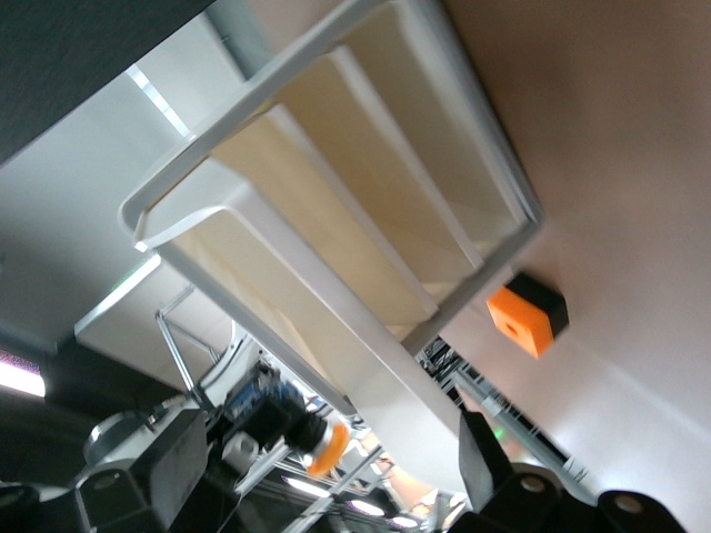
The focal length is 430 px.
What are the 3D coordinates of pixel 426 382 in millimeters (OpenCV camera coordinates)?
(40, 67, 260)

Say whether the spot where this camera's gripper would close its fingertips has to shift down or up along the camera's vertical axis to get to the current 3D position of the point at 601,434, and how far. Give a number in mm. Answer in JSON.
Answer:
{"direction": "down", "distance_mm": 249}

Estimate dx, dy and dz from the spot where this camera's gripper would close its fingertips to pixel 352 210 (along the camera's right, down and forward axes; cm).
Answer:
(0.5, -11.4, 20.4)

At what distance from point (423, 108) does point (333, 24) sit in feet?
0.38

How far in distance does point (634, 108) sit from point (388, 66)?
0.19 meters

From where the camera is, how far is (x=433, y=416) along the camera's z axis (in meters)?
0.29

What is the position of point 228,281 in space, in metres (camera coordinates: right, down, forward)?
(-0.105, 0.008, 0.344)

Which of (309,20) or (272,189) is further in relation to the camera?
(309,20)

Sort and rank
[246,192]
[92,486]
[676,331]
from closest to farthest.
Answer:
[92,486]
[246,192]
[676,331]

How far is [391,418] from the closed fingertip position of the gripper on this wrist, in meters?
0.22

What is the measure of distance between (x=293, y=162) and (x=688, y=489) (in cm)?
76.9

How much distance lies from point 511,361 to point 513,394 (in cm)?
28.9

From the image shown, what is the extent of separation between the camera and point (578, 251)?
441 millimetres

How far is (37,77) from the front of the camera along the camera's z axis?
2.19m

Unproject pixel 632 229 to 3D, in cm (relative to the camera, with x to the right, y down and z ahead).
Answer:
(22.7, -3.5, 35.4)

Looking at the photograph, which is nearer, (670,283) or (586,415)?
(670,283)

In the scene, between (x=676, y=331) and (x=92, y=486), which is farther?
(x=676, y=331)

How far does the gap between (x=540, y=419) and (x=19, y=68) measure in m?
2.77

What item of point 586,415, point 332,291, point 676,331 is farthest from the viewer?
point 586,415

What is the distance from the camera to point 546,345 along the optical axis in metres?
0.58

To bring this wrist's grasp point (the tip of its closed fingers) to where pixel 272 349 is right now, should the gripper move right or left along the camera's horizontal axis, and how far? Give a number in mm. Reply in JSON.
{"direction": "left", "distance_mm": 64}

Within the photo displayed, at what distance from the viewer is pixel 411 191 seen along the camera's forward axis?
41.2 cm

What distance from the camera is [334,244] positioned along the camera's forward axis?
1.289 feet

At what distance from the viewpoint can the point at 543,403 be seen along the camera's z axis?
1.01 m

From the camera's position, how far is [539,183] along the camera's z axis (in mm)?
412

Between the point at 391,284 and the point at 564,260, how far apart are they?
20.2cm

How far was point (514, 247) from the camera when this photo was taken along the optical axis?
446 mm
